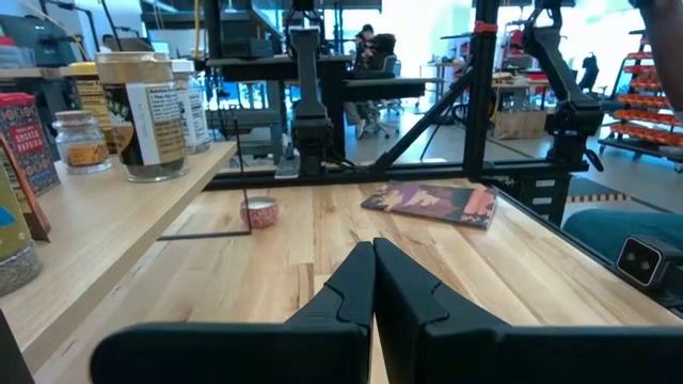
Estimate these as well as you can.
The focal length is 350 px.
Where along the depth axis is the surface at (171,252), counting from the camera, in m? 0.516 metres
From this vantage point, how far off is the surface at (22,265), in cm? 17.3 centimetres
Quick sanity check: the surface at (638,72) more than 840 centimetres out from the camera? nope
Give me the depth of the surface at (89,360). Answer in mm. 303 millimetres
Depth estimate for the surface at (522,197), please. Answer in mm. 919 millimetres
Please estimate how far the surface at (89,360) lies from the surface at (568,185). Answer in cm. 104.0 centimetres
